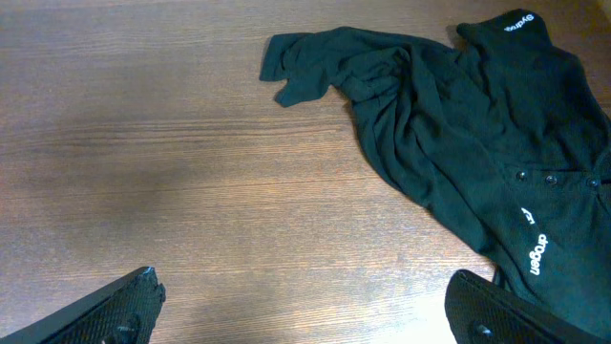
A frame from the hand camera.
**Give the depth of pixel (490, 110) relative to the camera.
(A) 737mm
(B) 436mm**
B

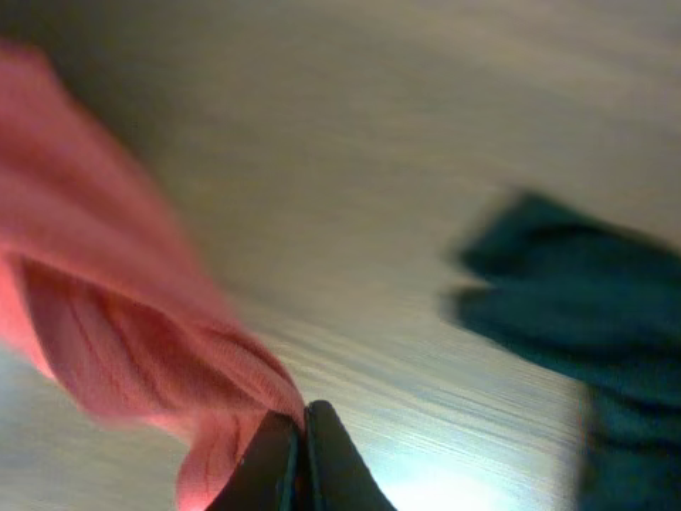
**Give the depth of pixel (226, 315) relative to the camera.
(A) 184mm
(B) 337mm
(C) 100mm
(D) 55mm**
B

